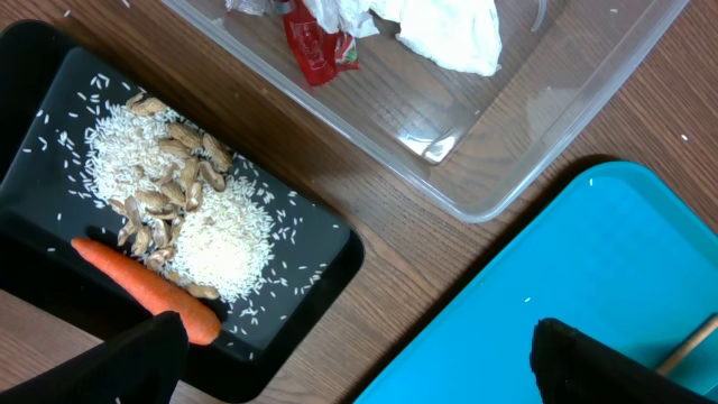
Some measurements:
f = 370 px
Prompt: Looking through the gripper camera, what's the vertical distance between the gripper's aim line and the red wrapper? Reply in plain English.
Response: In the end effector frame, the vertical misalignment between the approach axis and the red wrapper is 2.2 inches up.

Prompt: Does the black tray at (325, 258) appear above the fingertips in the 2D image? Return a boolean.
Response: True.

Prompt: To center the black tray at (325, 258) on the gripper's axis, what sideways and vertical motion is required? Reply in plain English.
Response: To center the black tray at (325, 258) on the tool axis, the gripper moves 1.1 inches left and 4.2 inches down.

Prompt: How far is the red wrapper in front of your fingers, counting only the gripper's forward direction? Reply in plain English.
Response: Projected onto the approach axis, the distance from the fingertips to the red wrapper comes to 7.2 inches.

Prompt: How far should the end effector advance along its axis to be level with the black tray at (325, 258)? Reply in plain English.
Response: The forward offset of the black tray from the gripper's fingertips along the gripper's axis is 7.4 inches.

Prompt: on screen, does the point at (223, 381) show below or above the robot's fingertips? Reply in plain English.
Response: In the photo, the point at (223, 381) is below the robot's fingertips.

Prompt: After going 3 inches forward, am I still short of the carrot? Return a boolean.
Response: True

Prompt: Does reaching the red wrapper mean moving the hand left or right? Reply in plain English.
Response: Horizontally, the red wrapper is offset from the gripper to the left.

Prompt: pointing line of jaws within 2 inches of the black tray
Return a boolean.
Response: False

